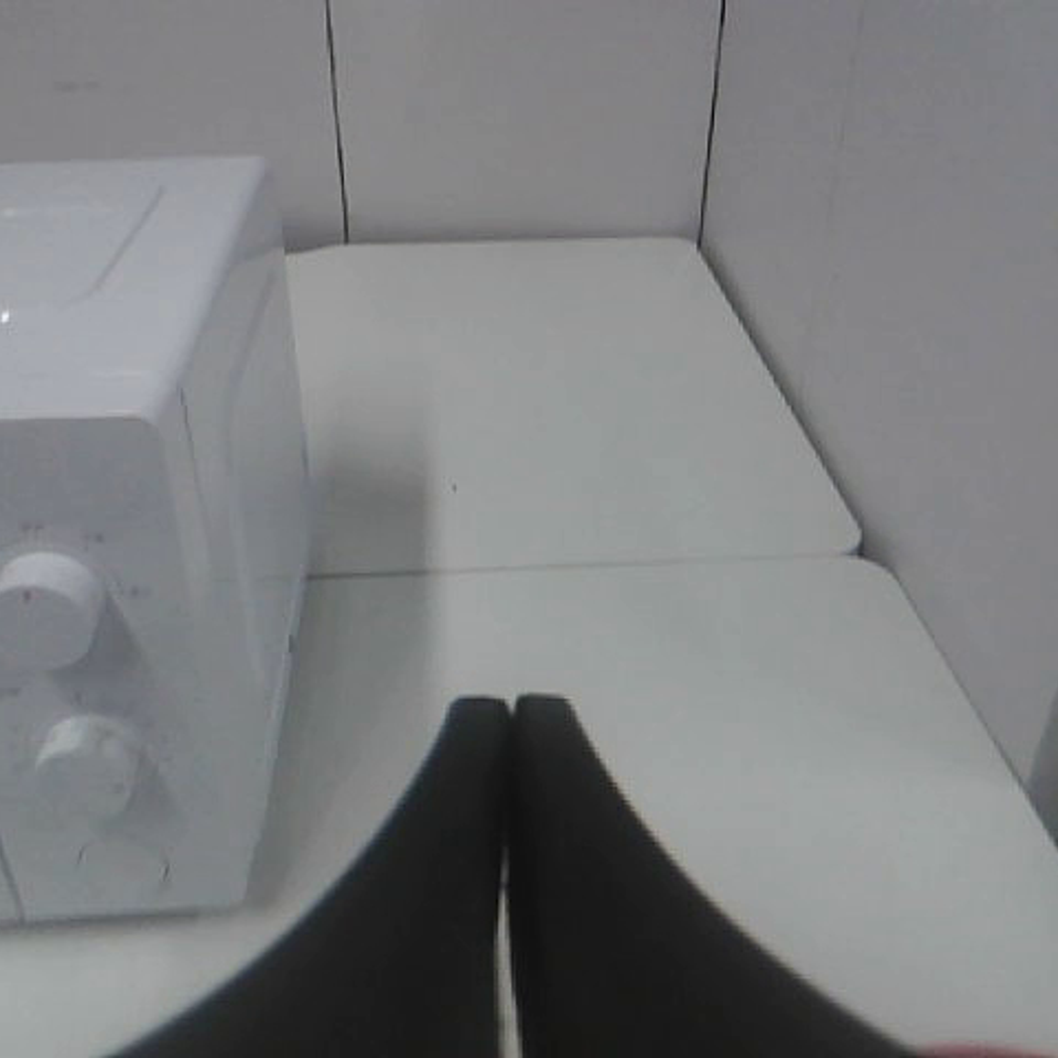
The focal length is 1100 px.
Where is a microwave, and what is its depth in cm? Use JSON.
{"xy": [58, 494], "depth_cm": 36.1}
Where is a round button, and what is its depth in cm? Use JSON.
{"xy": [42, 605], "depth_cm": 36.6}
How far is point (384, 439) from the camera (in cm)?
81.0
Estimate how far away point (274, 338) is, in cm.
56.8
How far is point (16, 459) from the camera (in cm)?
35.3
